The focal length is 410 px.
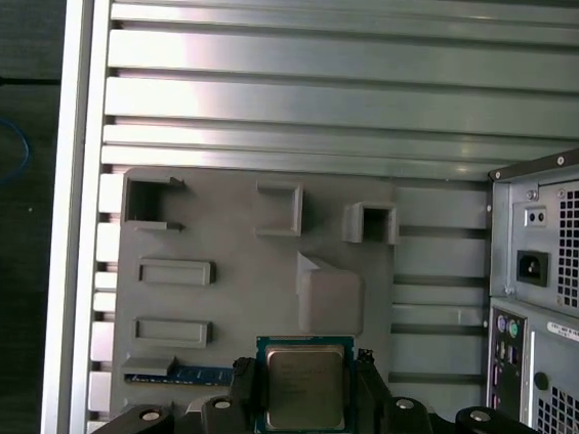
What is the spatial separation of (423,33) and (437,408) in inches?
12.26

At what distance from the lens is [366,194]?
1.080 ft

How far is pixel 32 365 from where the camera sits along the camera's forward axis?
45.49 inches

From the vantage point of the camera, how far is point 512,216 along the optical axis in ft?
1.06

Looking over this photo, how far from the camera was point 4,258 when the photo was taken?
45.71 inches

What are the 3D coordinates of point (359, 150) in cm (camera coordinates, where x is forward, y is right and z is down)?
(33.5, 5.7, -5.4)

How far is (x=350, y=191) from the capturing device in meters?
0.33

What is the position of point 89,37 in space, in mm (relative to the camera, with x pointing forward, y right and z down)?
(334, -168, -152)

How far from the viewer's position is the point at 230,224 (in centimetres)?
32.3

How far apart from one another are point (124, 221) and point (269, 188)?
0.10 meters

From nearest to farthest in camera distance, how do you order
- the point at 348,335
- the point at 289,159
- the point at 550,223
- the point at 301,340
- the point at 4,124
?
the point at 301,340
the point at 348,335
the point at 550,223
the point at 289,159
the point at 4,124

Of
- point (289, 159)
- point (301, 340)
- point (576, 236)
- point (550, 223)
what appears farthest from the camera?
point (289, 159)

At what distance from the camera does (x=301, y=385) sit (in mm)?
152

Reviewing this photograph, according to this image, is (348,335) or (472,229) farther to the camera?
(472,229)

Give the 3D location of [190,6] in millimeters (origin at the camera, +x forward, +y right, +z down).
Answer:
(333, -83, -175)

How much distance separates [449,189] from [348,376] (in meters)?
0.23

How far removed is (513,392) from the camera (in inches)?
11.41

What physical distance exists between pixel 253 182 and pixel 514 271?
21.6cm

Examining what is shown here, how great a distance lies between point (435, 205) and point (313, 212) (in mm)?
102

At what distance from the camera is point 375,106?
0.34 metres

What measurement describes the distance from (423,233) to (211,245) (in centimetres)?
17.3

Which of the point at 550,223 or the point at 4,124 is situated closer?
the point at 550,223
